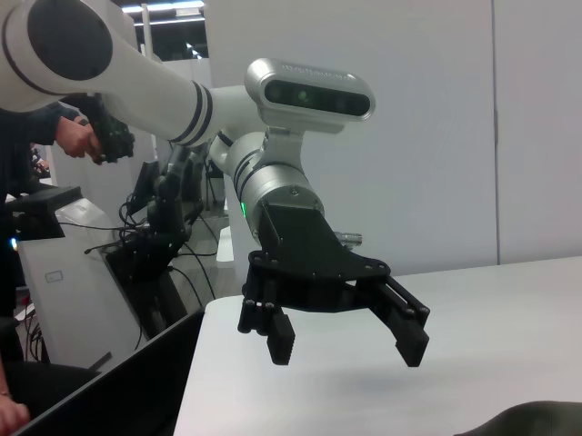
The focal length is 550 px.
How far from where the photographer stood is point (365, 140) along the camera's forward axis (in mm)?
785

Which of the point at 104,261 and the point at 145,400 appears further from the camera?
the point at 104,261

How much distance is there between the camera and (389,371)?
0.533 metres

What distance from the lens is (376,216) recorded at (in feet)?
2.670

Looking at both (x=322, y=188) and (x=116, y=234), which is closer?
(x=322, y=188)

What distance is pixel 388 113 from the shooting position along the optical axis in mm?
776

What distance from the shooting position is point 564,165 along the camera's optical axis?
0.807m

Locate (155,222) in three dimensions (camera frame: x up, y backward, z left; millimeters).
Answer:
(-8, -1626, 413)

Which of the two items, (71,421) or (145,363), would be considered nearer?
(71,421)

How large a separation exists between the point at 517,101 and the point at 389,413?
0.515 metres

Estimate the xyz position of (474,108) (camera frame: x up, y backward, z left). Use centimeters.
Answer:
(15.7, -77.9, -25.0)

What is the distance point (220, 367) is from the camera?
22.83 inches

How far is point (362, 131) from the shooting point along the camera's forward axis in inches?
30.77

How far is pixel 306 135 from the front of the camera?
785 millimetres

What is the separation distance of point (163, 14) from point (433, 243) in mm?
4389

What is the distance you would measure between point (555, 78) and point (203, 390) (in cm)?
62.7

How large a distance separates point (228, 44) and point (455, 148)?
1.143 feet
